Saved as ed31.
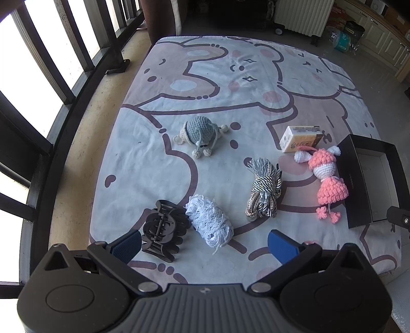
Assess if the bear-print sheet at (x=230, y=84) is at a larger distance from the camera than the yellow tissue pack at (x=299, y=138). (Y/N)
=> Y.
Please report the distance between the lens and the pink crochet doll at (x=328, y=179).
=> About 11.5 inches.
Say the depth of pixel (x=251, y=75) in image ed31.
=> About 16.7 inches.
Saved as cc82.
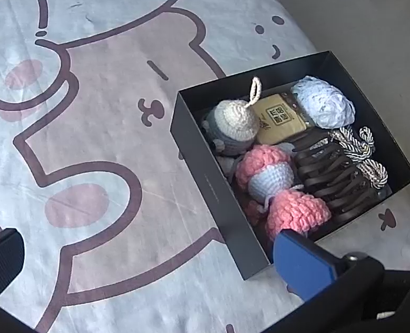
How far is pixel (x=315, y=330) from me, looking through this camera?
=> About 2.7 inches.
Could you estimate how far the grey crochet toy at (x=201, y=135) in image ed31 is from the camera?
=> About 12.2 inches.
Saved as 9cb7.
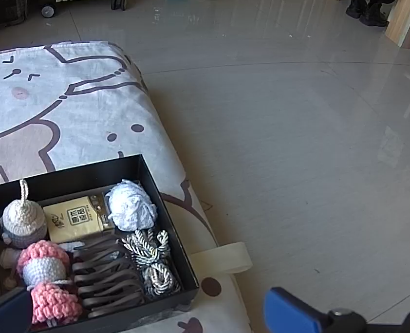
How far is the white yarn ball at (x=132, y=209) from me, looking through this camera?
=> About 14.8 inches.
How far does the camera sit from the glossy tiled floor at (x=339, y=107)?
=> About 41.0 inches.
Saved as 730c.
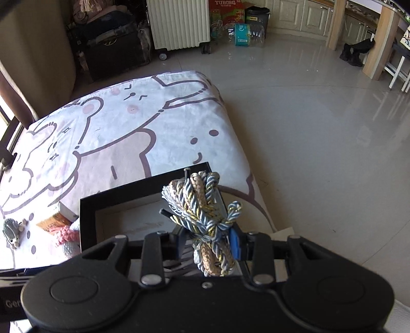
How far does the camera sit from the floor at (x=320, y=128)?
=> About 24.9 inches.
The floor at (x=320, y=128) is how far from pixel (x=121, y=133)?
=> About 26.8 inches.
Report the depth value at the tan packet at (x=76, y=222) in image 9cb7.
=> About 15.2 inches.
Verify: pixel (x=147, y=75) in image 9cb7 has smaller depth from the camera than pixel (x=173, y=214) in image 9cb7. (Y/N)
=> N.
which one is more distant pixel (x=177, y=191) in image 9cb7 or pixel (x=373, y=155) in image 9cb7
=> Pixel (x=373, y=155) in image 9cb7.
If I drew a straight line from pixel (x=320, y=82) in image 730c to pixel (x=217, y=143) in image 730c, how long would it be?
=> About 35.9 inches.
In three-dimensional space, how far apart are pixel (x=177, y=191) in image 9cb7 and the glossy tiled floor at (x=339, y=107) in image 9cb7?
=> About 29.2 inches.
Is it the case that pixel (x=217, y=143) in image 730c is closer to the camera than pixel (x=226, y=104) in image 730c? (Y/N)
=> Y.
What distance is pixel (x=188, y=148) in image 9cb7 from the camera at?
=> About 31.4 inches.
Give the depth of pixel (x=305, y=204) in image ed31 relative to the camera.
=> About 12.2 inches.
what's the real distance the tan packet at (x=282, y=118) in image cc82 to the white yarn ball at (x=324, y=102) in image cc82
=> About 2.0 inches.
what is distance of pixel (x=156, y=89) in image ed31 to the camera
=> About 16.3 inches.
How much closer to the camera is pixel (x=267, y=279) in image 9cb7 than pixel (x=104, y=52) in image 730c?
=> 7.5 inches.
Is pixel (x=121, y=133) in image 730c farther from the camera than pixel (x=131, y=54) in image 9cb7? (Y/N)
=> N.
